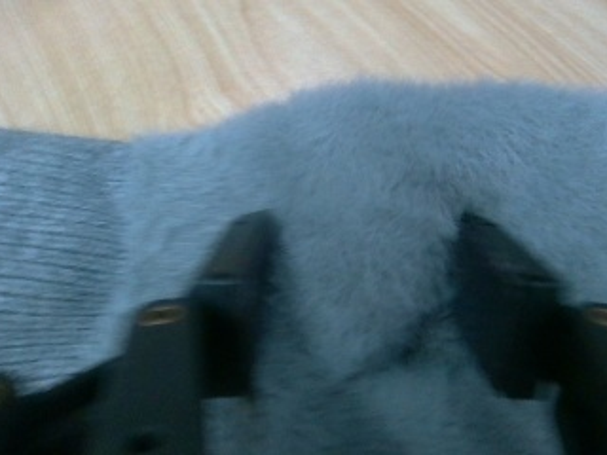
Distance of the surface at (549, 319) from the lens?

I'd say 7.1 cm.

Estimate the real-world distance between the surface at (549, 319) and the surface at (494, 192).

The distance is about 4.7 cm.

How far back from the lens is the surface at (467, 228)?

The depth is 9.4 cm.

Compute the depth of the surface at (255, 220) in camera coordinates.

9.8 cm from the camera.

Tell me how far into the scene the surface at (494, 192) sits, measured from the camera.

About 11.0 cm from the camera.

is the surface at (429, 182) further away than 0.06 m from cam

yes

